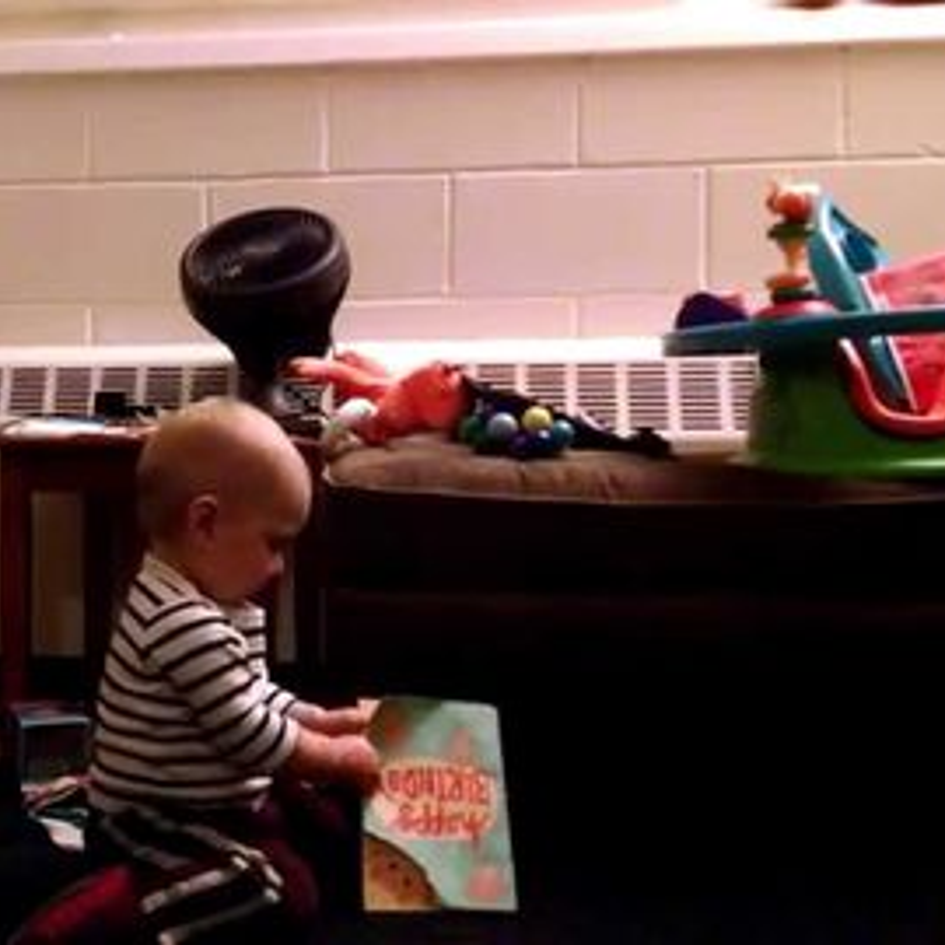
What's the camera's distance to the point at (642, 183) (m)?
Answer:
2.65 meters
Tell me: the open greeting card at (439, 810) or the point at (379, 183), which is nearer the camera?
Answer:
the open greeting card at (439, 810)
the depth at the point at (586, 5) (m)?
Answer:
2.68 meters
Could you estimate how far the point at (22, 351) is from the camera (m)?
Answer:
2.74 meters
